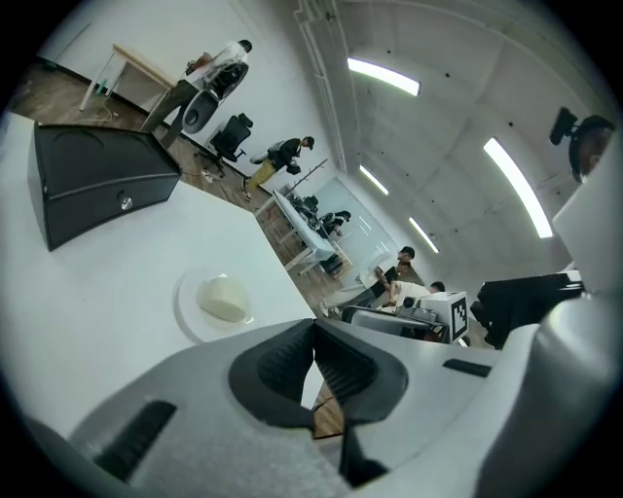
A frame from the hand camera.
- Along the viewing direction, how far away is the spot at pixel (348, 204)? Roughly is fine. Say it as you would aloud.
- sixteen feet
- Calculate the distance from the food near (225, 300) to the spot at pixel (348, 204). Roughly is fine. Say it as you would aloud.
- seventeen feet
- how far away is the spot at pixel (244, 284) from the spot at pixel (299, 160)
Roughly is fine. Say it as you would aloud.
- fifteen feet
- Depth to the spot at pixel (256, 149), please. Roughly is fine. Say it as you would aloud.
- ten feet
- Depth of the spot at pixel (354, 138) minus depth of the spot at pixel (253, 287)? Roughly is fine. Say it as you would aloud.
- eleven feet
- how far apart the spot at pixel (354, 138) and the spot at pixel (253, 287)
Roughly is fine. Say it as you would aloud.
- sixteen feet
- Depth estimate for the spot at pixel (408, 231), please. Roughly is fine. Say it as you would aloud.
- fourteen feet
